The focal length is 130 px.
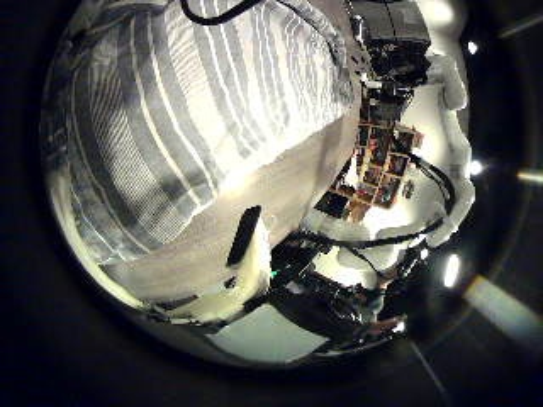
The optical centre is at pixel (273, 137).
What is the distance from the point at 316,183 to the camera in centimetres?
35.5

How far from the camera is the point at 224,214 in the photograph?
5.72 inches

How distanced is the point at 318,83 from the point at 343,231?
1.658 feet

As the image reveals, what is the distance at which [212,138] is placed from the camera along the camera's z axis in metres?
0.103

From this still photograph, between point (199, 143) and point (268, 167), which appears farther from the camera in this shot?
point (268, 167)

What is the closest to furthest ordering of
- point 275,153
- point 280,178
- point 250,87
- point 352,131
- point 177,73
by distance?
1. point 177,73
2. point 250,87
3. point 275,153
4. point 280,178
5. point 352,131

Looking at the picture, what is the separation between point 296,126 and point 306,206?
0.860 ft

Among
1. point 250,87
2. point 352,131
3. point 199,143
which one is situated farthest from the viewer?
point 352,131

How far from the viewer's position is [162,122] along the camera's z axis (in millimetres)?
70

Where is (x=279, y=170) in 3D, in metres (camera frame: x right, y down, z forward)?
(0.009, 0.055, 0.210)

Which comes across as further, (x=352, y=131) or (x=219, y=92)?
(x=352, y=131)

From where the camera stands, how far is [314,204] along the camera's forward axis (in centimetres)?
39.2

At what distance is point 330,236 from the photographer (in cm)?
38.1

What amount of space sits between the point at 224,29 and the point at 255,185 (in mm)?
188

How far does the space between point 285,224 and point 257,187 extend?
0.175 metres

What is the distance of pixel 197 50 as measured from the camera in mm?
77

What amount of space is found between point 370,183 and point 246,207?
8.583 feet

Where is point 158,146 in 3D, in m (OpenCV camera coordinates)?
(-0.081, 0.007, 0.070)

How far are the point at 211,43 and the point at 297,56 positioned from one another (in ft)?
0.429

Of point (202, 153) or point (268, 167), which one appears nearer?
point (202, 153)

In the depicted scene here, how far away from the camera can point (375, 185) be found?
1.825 m

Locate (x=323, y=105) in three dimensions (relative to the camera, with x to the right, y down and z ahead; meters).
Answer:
(0.108, -0.068, 0.265)

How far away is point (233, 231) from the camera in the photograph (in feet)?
0.523
